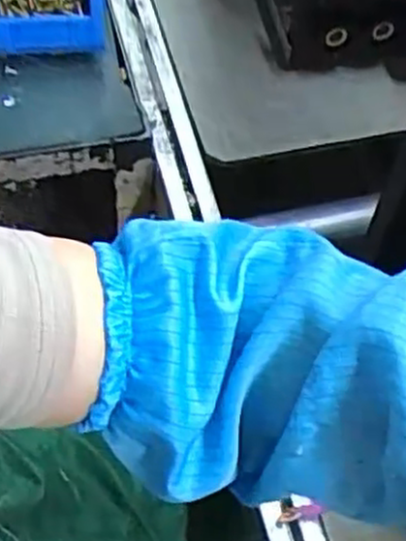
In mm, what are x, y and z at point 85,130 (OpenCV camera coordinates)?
(-101, -119, 671)

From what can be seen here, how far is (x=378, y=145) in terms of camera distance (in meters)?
0.72

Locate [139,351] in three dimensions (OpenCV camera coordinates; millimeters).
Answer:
(-24, 31, 284)

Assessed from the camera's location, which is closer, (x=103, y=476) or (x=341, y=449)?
(x=341, y=449)

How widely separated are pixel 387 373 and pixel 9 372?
127 millimetres

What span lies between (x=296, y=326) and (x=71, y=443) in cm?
38.1

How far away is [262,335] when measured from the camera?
11.00 inches

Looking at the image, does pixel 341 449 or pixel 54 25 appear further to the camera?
pixel 54 25

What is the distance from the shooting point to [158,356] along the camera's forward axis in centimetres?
27.9

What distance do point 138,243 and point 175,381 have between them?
0.188 ft

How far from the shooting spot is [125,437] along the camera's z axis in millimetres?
306

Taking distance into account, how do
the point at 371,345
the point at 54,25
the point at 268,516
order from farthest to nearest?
the point at 54,25 > the point at 268,516 > the point at 371,345

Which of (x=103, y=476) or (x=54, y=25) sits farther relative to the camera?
(x=54, y=25)

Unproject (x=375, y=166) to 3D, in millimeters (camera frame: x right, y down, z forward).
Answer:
(164, -97, 738)

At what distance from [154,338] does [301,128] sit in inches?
18.89

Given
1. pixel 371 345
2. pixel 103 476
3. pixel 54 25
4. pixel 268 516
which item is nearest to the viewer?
pixel 371 345

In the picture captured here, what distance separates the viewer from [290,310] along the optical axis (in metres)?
0.28

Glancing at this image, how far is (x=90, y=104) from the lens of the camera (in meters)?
0.68

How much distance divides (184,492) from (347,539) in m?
0.28

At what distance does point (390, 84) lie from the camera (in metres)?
0.76

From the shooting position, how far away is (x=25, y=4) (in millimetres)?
721

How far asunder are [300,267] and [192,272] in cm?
4.2

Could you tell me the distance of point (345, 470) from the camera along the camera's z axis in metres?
0.28
